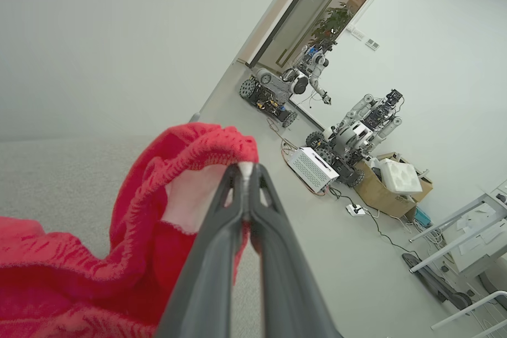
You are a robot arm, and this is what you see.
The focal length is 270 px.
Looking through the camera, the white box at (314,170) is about 203 centimeters away.
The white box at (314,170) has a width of 21 centimeters.
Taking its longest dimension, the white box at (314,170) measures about 34 centimeters.
